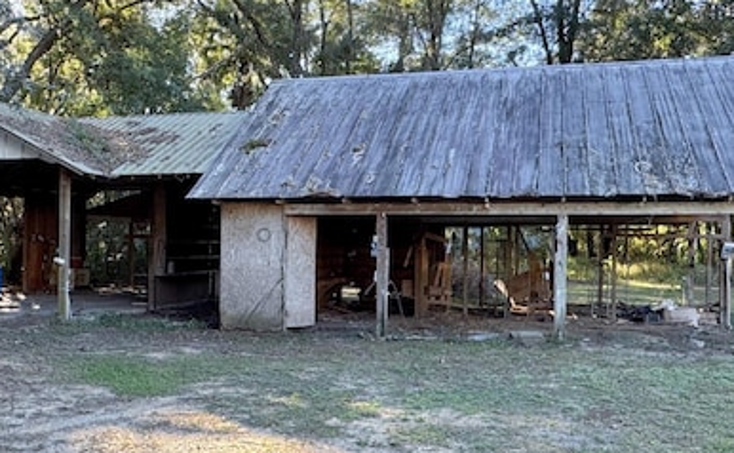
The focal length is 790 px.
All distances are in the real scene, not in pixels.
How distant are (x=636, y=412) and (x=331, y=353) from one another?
4.52 m

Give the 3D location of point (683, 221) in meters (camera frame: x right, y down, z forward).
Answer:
(6.09, -0.11, 15.57)

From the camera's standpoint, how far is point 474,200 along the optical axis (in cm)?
1192

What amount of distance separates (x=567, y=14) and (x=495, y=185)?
18653 millimetres

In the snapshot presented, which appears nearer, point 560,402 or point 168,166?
point 560,402

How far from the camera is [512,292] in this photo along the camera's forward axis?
1673 centimetres

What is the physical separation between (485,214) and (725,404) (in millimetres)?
5038

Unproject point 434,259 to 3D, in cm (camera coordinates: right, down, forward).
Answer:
(139, 68, 1654)

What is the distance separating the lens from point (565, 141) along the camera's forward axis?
12675 millimetres

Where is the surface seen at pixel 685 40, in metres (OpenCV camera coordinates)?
(10.64, -6.23, 26.70)

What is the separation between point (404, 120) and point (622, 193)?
445 centimetres

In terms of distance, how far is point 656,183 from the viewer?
11224 millimetres

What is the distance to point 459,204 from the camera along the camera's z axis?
12018 mm

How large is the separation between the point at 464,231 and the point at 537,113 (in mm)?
3427

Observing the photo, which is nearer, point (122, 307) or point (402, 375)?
point (402, 375)

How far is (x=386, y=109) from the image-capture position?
14.8 m

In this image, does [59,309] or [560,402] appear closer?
[560,402]

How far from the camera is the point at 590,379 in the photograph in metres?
9.03

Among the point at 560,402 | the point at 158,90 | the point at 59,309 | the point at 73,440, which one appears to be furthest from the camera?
the point at 158,90

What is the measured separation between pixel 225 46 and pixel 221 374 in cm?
2331

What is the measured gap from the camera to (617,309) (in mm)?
16875

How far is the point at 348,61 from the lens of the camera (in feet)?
100

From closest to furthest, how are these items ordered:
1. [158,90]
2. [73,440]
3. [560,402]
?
[73,440] < [560,402] < [158,90]
